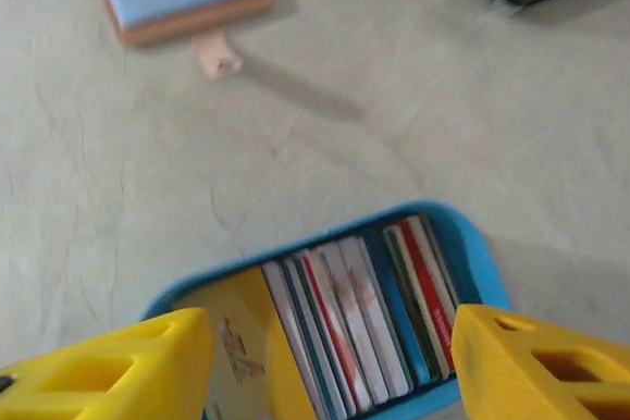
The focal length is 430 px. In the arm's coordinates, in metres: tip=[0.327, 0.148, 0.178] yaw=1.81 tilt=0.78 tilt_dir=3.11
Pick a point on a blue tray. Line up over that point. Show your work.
Blue tray: at (462, 243)
Spot straight below the gripper: (264, 313)
Offset right in the picture ≈ 0.113 m
Offset up in the picture ≈ 0.037 m
Picture right, in the arm's axes = (cos(yaw), sin(yaw)) = (cos(1.81), sin(1.81)) = (-0.237, 0.972)
Picture up, in the arm's axes = (-sin(yaw), cos(yaw)) = (-0.972, -0.237)
Move = offset right · picture right + offset up · picture up = 0.113 · (-0.237, 0.972) + 0.037 · (-0.972, -0.237) = (-0.063, 0.101) m
New position = tip + move = (0.327, 0.148) + (-0.063, 0.101) = (0.264, 0.249) m
Length of the move = √((-0.063)² + 0.101²) = 0.119 m
Lined up already (within 0.02 m)? 0.119 ≥ 0.02, so no
